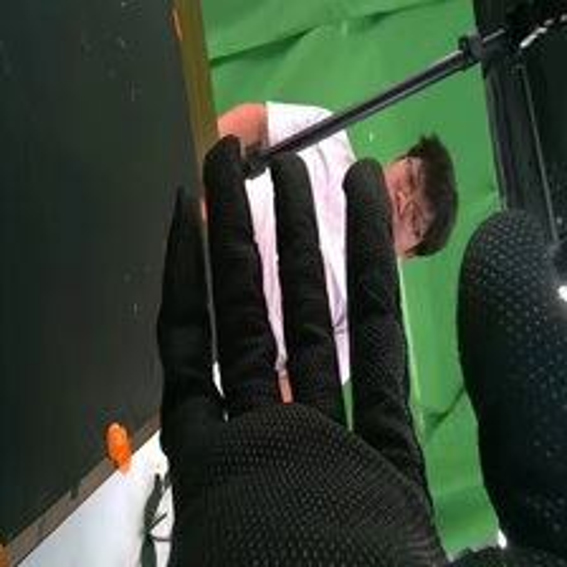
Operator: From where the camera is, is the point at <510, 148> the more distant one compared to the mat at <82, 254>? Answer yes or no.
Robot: Yes.
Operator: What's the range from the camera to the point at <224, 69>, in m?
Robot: 1.435 m.
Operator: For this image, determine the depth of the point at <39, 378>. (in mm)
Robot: 139 mm.
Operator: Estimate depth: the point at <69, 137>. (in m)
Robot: 0.180 m.
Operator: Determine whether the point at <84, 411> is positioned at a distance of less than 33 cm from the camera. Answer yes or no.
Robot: Yes.
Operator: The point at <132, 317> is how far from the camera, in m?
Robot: 0.214 m.
